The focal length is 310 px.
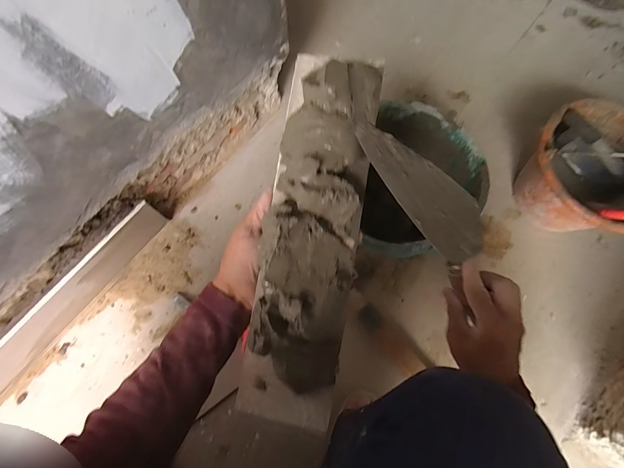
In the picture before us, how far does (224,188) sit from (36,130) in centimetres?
35.6

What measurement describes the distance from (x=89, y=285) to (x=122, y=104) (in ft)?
1.15

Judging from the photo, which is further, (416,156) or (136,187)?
(136,187)

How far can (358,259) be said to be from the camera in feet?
1.99

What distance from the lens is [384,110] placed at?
0.54m

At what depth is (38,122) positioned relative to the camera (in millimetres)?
337

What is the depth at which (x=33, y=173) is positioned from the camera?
0.37m

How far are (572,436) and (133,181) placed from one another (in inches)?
34.00

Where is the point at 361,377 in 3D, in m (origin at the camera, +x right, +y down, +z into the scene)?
(0.091, 0.265, 0.583)

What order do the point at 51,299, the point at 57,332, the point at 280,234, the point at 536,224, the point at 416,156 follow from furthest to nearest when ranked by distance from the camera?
the point at 536,224, the point at 57,332, the point at 51,299, the point at 416,156, the point at 280,234

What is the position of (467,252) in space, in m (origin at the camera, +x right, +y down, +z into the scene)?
(0.154, 0.018, 0.311)

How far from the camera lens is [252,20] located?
0.48 meters

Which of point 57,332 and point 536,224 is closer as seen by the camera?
point 57,332

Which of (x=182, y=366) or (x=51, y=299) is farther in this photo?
(x=51, y=299)

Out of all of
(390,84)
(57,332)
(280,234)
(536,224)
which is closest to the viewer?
(280,234)

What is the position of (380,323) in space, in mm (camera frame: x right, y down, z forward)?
(131, 172, 602)

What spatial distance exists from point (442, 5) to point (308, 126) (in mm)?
781

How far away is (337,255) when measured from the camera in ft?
1.01

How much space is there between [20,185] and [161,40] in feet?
0.78

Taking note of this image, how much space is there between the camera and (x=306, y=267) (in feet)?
0.97

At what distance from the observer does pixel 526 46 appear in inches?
30.56

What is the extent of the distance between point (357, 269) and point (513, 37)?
72.0 cm

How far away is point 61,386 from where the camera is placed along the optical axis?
548mm
